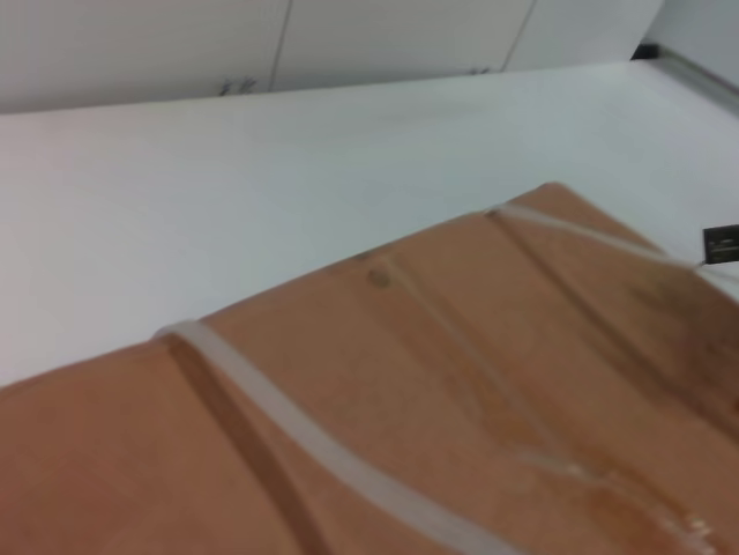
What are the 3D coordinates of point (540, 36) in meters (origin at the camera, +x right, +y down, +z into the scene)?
(0.251, -0.342, 0.994)

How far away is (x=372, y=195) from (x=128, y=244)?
23.7 cm

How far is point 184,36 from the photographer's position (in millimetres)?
651

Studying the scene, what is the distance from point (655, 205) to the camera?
81.8cm

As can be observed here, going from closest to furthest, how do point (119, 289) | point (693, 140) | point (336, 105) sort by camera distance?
point (119, 289) < point (336, 105) < point (693, 140)

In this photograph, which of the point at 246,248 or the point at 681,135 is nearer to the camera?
the point at 246,248

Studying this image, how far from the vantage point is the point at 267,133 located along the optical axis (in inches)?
27.47

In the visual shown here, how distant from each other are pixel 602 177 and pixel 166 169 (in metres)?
0.508

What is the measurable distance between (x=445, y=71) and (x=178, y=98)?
1.220 ft

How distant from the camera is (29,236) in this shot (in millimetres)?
502

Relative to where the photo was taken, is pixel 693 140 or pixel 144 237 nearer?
pixel 144 237

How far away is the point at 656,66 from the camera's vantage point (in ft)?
4.120

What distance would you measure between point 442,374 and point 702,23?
38.88 inches

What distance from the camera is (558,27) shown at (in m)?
1.009

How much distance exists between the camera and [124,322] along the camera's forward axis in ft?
1.526

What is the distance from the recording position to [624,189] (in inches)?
32.62

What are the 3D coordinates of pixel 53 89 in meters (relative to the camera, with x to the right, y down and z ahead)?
(-0.266, -0.165, 0.614)

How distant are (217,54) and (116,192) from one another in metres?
0.202

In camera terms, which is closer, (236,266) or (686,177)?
(236,266)

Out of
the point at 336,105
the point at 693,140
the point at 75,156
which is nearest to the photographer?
the point at 75,156

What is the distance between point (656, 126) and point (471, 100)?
0.998ft

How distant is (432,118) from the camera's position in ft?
2.714

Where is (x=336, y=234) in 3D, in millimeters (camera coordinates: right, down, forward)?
(-22, -40, 605)
